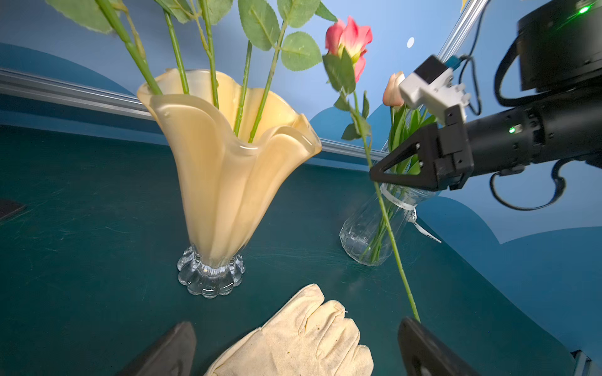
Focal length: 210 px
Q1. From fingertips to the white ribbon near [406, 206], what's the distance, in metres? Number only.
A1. 0.326

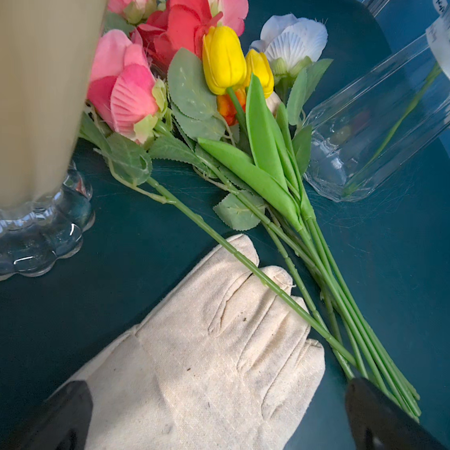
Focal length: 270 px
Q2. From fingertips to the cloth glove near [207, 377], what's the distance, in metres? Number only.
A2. 0.098

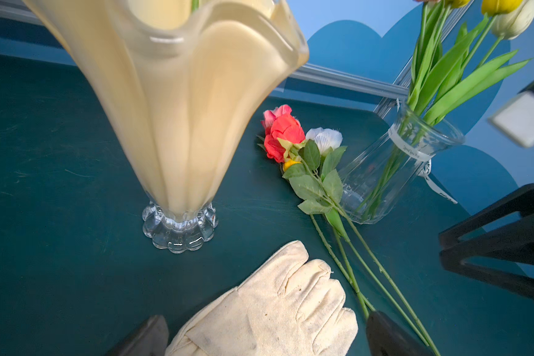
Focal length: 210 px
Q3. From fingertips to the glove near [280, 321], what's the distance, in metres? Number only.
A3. 0.160

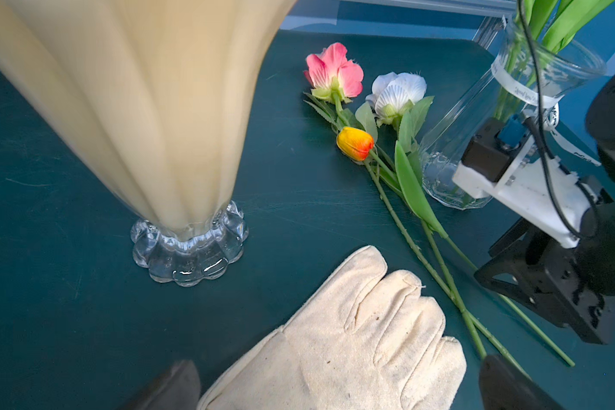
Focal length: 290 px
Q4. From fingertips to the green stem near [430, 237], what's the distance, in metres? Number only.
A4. 0.240

